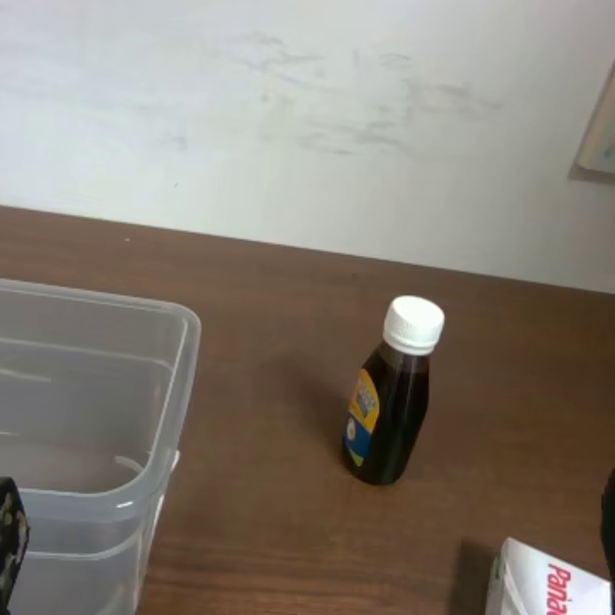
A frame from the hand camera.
(1) what sideways move puts the gripper in line with the dark bottle? No need to be exact. Write numbers in words.
Solution: Right two inches.
(2) if the hand moves 3 inches straight ahead, does it still fall short of the white cap
Write 1 for yes and 0 for no.
Solution: 1
(3) How much does the wrist need to advance for the fingertips to be even with the dark bottle? No need to be exact. Write numbers in words.
Solution: Seven inches.
